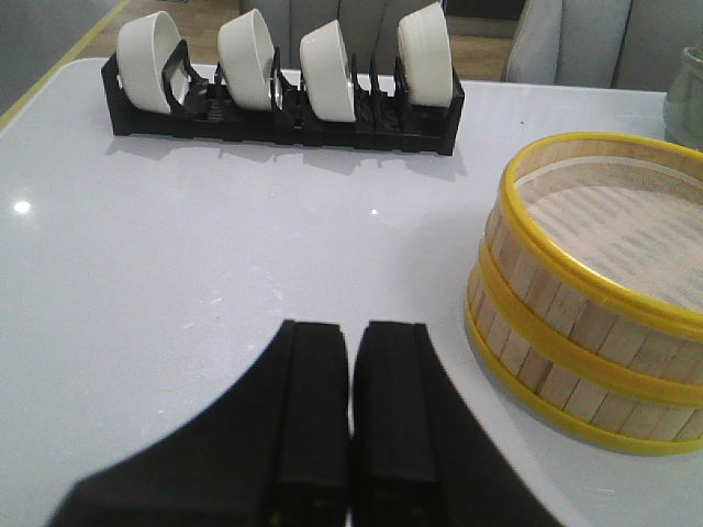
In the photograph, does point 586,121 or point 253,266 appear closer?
point 253,266

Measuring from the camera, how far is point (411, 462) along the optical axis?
73 mm

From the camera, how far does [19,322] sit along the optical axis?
1.350ft

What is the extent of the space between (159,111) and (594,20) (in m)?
0.771

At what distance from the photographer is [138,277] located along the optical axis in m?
0.458

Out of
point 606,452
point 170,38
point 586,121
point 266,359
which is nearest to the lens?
point 266,359

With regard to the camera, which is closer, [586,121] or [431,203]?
[431,203]

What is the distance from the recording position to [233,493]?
0.205ft

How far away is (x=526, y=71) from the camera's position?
906 millimetres

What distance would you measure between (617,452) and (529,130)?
47.3 cm

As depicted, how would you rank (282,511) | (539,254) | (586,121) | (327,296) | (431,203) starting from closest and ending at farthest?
(282,511) < (539,254) < (327,296) < (431,203) < (586,121)

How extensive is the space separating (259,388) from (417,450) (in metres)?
0.027

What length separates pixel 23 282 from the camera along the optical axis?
0.444 metres

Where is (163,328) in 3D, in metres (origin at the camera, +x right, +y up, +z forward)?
(-0.146, -0.069, 0.417)

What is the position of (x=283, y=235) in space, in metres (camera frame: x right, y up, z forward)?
(-0.066, 0.004, 0.518)

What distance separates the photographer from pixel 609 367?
330 millimetres

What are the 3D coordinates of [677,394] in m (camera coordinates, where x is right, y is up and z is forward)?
(0.195, -0.093, 0.325)

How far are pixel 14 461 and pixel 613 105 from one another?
0.842 meters

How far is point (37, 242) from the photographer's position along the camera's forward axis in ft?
1.585

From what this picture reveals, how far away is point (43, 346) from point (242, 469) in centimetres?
39.5

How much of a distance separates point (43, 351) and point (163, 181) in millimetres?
229

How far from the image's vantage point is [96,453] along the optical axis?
0.339 meters

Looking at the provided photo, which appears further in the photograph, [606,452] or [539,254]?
[606,452]
